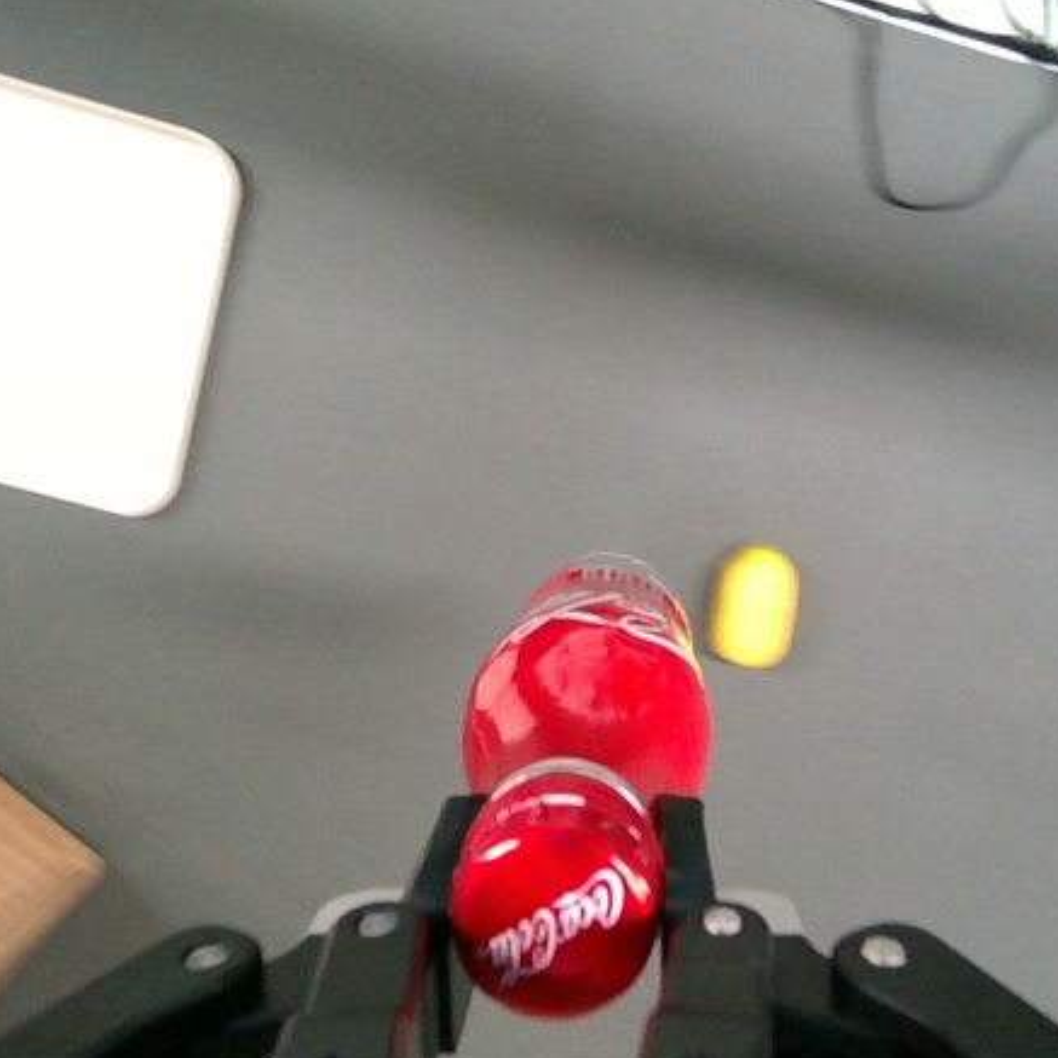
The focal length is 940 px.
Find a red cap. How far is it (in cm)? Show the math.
Position in the image: (555, 887)
Edge pixels: (556, 761), (556, 1015)
Apparent size = 1015 - 761 = 254 px
Real size ~ 3.2 cm
Distance from the camera = focal length * real size / apparent size = 940 * 3.2 / 254 = 11.8 cm
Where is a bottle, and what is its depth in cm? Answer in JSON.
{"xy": [589, 710], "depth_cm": 16.3}
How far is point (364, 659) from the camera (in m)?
0.680
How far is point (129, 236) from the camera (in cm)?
63.1
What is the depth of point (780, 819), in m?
0.713
